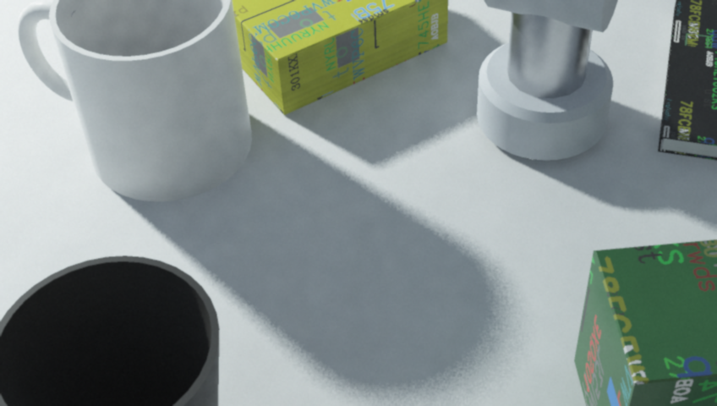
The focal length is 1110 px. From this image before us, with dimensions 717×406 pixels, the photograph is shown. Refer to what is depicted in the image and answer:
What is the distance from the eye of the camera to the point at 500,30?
26.94 inches

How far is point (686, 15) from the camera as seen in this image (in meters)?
0.669

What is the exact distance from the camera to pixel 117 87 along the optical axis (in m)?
0.537

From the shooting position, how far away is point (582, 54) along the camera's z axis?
1.881 feet

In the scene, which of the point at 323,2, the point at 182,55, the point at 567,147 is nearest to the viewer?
the point at 182,55

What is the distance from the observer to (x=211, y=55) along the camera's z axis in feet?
1.789

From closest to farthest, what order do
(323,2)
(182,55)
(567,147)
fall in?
(182,55) < (567,147) < (323,2)

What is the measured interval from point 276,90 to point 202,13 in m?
0.060

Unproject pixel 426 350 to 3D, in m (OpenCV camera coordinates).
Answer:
(0.032, 0.069, 0.521)

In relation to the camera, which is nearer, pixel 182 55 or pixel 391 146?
pixel 182 55

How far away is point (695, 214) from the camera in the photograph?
0.573 m

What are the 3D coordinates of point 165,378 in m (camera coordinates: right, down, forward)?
(-0.084, 0.076, 0.482)

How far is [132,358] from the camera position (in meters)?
0.476

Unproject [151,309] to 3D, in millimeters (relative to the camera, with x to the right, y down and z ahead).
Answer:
(-85, 44, 457)

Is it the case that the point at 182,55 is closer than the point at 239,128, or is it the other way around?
the point at 182,55

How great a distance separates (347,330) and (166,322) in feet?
0.341

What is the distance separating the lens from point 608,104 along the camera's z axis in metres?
0.596

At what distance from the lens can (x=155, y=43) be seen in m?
0.626

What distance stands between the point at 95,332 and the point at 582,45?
0.283 metres

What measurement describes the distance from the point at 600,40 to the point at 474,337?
0.240m

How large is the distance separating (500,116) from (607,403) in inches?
7.46
